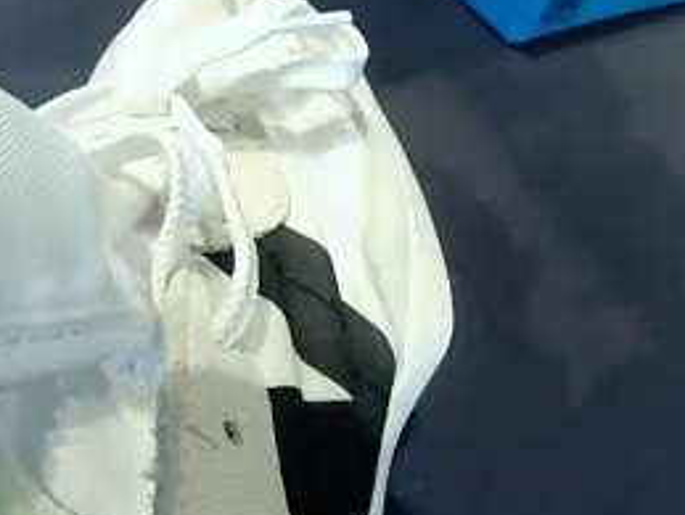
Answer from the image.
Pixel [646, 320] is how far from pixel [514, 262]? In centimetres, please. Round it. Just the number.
8
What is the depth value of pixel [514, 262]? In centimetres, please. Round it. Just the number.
29
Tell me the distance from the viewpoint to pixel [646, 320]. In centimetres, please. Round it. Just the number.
28
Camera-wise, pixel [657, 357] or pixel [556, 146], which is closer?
pixel [657, 357]
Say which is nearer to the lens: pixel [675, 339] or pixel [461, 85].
pixel [675, 339]
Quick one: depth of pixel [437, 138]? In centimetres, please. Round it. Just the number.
32
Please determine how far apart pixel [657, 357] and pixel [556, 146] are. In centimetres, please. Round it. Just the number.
14
